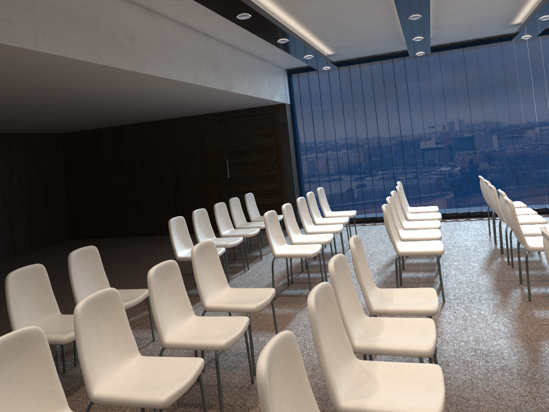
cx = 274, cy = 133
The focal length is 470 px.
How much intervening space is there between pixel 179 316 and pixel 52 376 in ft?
3.59

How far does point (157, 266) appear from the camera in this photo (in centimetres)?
309

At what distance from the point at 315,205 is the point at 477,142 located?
334cm

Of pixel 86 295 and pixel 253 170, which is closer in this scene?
pixel 86 295

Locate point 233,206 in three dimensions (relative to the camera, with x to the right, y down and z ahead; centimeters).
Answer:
(-64, 114, 731)

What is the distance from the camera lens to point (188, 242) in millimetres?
5704

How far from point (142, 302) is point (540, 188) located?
6678 mm

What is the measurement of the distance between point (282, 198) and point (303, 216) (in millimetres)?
2914

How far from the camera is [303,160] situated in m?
9.33

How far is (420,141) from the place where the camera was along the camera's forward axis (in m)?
8.62

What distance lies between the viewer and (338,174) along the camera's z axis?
912cm

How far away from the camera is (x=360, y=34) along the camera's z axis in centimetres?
699

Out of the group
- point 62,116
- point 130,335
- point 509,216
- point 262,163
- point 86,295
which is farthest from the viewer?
point 262,163

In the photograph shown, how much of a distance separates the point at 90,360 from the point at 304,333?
81.1 inches

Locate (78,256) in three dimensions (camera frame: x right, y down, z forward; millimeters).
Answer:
(-1686, 1061, 4044)

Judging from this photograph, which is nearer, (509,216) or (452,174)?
(509,216)

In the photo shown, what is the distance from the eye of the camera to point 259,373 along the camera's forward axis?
150 cm

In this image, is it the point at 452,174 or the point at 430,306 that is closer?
the point at 430,306

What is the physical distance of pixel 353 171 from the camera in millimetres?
9000

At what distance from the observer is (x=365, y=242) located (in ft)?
23.9

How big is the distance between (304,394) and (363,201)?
24.1 feet

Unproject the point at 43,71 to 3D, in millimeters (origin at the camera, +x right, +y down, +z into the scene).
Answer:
(-2015, -539, 4102)

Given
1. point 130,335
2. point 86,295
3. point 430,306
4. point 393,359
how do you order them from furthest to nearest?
point 86,295 > point 393,359 > point 430,306 > point 130,335
